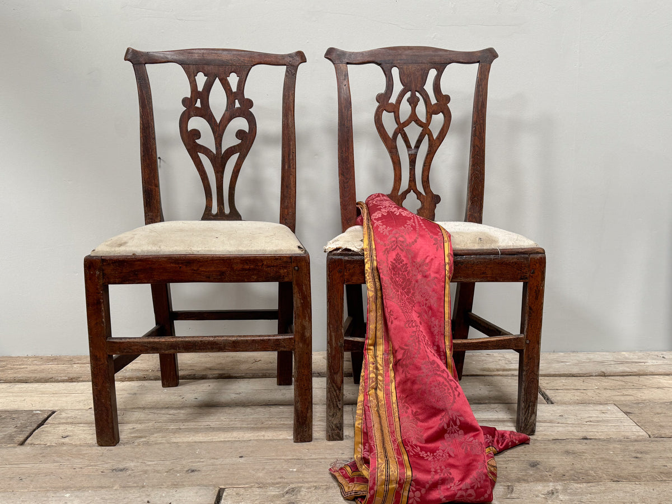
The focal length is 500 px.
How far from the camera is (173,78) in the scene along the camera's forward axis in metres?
1.71

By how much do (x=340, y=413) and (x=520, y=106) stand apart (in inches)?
48.0

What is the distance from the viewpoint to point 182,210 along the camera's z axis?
5.86ft

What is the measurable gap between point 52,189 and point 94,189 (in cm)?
15

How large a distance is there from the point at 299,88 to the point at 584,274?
1249 mm

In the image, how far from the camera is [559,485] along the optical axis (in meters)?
1.05

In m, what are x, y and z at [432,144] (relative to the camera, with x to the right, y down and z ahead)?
(0.29, -0.32, 1.51)

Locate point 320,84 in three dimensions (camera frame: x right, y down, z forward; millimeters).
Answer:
(-53, -580, 1729)

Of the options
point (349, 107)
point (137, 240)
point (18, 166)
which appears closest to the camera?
point (137, 240)

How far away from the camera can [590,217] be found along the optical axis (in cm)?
183

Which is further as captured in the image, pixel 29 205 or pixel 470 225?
pixel 29 205

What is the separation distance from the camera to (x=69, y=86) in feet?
5.59

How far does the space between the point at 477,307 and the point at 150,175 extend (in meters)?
1.23

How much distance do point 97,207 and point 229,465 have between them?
109 cm

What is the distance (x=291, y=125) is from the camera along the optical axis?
1.50 meters

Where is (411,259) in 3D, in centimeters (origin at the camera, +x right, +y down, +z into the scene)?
(18, 2, 116)

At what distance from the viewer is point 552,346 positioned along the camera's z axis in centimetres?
192

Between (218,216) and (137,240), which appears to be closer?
(137,240)

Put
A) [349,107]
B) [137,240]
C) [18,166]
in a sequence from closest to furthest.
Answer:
[137,240], [349,107], [18,166]

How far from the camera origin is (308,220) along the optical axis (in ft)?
5.98

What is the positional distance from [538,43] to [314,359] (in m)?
1.36

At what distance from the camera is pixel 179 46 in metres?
1.69

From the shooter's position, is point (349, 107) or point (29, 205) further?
point (29, 205)
